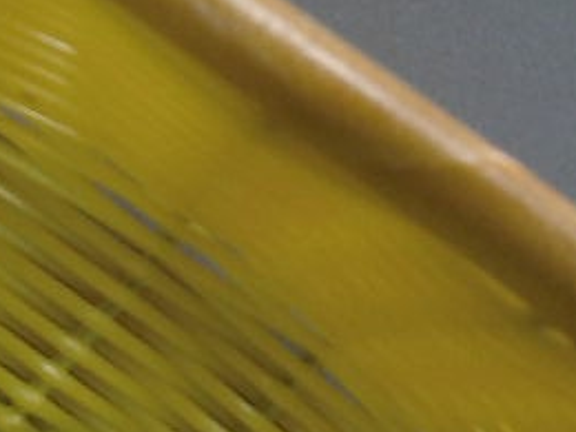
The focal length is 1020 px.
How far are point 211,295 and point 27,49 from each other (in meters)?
0.052

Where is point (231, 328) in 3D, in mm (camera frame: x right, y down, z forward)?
(-9, 18, 165)

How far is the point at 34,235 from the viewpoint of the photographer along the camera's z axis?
0.161 meters

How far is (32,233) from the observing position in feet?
0.529

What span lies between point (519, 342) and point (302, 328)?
0.142 feet

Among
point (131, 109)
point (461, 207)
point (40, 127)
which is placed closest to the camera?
point (461, 207)

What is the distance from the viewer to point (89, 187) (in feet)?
0.523

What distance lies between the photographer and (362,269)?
13.6 cm

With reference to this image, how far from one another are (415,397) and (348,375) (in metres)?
0.011

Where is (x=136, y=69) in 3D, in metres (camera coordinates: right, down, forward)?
(-0.018, -0.017, 0.119)

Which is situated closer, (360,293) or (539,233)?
(539,233)

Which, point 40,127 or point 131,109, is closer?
point 131,109

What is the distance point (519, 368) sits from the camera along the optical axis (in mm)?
135

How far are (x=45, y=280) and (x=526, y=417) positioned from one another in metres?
0.075

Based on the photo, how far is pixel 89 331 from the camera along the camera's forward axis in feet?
0.536

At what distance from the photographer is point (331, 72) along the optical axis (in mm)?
106

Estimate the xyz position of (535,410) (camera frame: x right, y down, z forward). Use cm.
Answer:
(3.3, 2.6, 14.3)

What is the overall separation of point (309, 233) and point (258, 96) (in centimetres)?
3.1

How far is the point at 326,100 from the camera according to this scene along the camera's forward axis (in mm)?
107

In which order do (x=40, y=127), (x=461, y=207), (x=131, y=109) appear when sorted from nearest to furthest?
(x=461, y=207) < (x=131, y=109) < (x=40, y=127)

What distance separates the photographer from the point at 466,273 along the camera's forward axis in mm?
121

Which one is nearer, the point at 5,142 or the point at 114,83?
the point at 114,83
